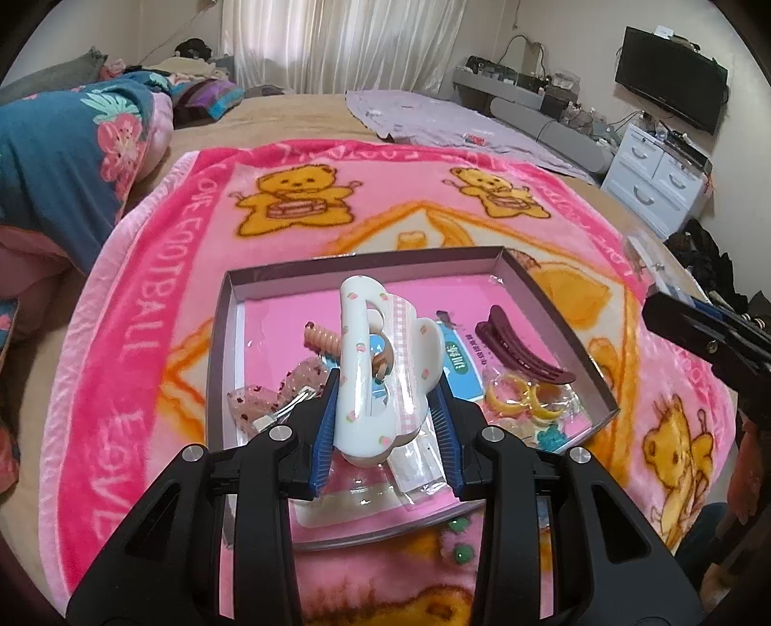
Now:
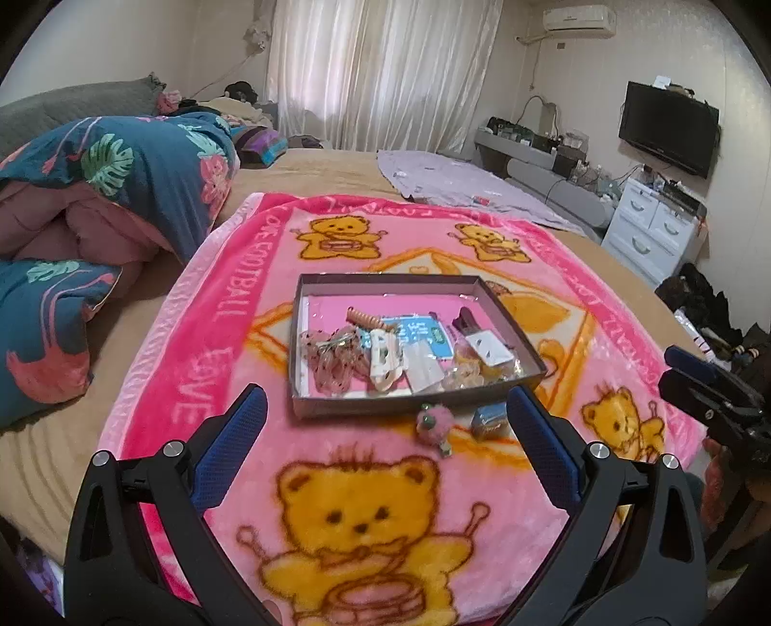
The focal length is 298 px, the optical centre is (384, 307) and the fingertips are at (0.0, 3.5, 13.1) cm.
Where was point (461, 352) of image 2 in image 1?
[495, 385]
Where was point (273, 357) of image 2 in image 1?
[197, 427]
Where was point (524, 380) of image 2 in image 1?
[593, 432]
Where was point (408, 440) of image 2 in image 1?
[427, 565]
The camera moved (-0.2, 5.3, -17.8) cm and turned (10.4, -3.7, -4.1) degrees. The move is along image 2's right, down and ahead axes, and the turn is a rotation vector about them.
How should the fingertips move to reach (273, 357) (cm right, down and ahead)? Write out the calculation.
Match in image 1: (197, 427)
Lens distortion: too large to triangulate
Depth: about 34.9 cm
Right of the camera: about -13.8 cm
Down from the camera: about 6.3 cm
From the fingertips = (right, down, depth) - fingertips = (-13.8, 6.3, 34.9) - (0.0, 3.5, 13.1) = (-13.8, 2.8, 21.8) cm
If I closed now, would that point be between the fingertips? no
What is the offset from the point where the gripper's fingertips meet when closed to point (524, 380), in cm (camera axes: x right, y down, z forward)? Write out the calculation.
Match in image 1: (593, 432)
Lens distortion: too large to triangulate
Depth: about 32.0 cm
Right of the camera: about 16.7 cm
Down from the camera: about 8.7 cm
From the fingertips = (right, down, depth) - fingertips = (16.7, 8.7, 32.0) - (0.0, 3.5, 13.1) = (16.7, 5.2, 18.9) cm
If I closed now, would that point be between the fingertips? no
